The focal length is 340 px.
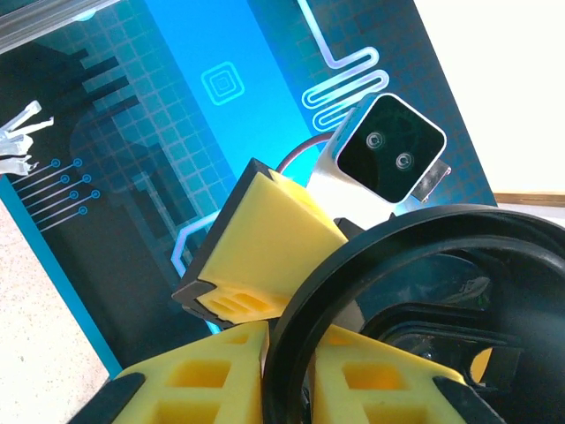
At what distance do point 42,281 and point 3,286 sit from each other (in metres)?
0.094

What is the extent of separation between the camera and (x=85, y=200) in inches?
28.07

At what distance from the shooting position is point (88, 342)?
2.192 ft

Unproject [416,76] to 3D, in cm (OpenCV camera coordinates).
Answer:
(30.3, -30.6, 77.3)

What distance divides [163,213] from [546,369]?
0.722 metres

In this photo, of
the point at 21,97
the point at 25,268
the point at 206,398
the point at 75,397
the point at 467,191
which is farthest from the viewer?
the point at 467,191

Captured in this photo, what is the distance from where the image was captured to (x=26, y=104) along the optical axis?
68.6 cm

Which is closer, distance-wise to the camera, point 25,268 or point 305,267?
point 305,267

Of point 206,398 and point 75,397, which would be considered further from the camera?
point 75,397

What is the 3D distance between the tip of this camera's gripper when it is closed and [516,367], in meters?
0.068

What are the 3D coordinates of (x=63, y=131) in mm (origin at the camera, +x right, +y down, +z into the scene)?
(-450, -165, 698)

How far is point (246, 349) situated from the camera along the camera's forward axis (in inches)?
2.84

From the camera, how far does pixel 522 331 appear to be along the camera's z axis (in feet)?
0.309

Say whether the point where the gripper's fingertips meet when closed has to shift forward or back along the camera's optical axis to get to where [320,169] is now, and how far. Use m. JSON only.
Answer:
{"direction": "forward", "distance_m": 0.088}

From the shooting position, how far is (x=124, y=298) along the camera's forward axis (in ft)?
2.417

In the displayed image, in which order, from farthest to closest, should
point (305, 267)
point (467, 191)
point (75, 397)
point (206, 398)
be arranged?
1. point (467, 191)
2. point (75, 397)
3. point (305, 267)
4. point (206, 398)

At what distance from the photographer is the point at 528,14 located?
2.216 feet

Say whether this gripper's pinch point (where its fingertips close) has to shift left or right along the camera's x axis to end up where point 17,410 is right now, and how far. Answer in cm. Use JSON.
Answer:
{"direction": "left", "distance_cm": 35.8}

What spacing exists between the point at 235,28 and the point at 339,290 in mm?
774

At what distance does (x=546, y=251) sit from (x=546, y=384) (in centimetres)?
4.4

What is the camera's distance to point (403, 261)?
0.072 meters

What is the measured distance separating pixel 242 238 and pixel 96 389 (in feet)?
2.309

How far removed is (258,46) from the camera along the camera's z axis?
73.2 centimetres

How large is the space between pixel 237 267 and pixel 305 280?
19 millimetres

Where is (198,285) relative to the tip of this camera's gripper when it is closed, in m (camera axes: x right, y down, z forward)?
(-0.024, -0.014, 0.001)

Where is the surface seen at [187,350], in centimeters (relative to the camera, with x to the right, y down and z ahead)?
(-2.0, 2.9, 7.2)

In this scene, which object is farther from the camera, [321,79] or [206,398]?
[321,79]
